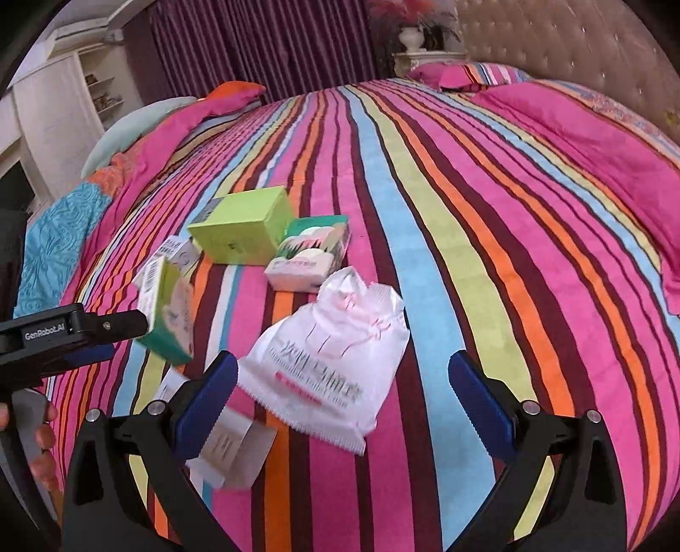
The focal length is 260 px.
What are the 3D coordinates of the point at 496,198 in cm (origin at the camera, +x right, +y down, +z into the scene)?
(16.0, -8.6, 23.3)

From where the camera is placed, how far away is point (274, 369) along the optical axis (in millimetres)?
132

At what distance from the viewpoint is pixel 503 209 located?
22.0 cm

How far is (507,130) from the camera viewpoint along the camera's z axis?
36.1 cm

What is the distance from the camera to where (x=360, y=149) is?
36.7 cm

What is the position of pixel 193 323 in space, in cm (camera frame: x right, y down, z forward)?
(-13.8, 4.0, 20.6)

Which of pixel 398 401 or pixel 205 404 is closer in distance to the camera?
pixel 205 404

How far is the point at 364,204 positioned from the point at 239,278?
0.144 m

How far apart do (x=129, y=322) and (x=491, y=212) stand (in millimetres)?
314

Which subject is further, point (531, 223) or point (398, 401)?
point (531, 223)

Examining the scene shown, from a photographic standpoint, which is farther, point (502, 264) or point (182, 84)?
point (182, 84)

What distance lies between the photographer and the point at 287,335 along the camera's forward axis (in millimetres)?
135

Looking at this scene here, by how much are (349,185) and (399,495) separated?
0.300 metres

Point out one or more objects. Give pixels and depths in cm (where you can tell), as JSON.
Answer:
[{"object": "tufted headboard", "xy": [573, 38]}, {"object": "vase", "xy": [412, 38]}, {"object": "lime box", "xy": [242, 229], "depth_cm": 20.1}, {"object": "white bag", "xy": [332, 356], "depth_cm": 12.5}]

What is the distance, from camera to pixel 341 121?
0.507m

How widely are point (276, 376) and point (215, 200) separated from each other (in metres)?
0.187

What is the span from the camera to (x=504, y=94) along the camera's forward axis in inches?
16.59

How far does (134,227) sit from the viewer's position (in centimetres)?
41.2
